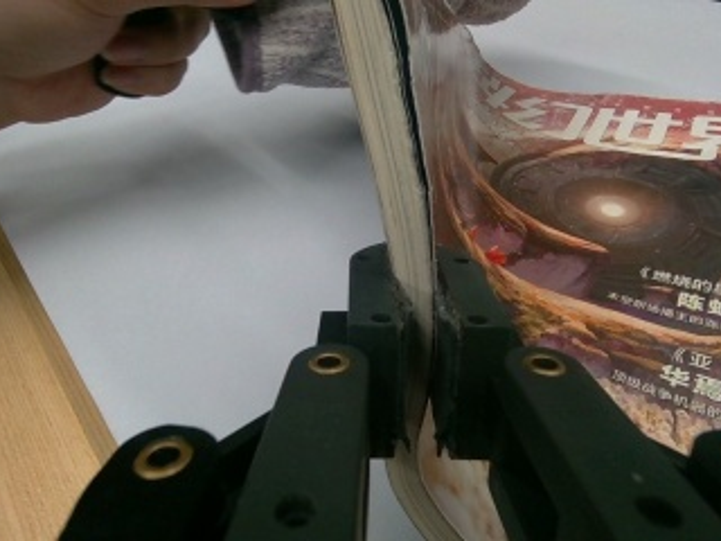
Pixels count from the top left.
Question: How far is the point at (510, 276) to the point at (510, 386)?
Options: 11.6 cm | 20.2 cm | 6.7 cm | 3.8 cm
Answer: 11.6 cm

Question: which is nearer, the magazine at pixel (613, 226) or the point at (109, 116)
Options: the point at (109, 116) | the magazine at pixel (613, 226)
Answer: the magazine at pixel (613, 226)

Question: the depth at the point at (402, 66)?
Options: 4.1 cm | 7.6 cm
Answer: 7.6 cm

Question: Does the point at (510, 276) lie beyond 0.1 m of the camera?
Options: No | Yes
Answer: Yes

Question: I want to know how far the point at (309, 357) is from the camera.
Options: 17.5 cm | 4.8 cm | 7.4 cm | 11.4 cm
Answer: 7.4 cm

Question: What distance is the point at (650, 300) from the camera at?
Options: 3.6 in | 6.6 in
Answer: 6.6 in

